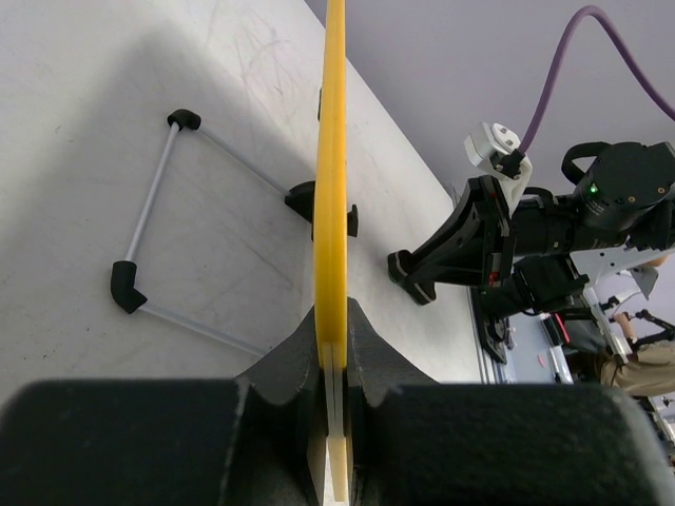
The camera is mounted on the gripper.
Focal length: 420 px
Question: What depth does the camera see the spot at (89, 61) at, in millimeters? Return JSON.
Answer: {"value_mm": 226}

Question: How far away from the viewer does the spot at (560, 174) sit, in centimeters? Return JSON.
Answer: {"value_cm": 80.2}

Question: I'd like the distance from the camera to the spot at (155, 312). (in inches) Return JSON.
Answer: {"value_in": 7.8}

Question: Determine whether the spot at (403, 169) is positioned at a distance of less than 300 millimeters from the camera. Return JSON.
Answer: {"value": false}

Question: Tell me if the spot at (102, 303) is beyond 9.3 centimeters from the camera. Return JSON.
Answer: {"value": true}

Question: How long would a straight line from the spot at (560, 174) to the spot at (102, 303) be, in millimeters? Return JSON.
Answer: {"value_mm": 899}

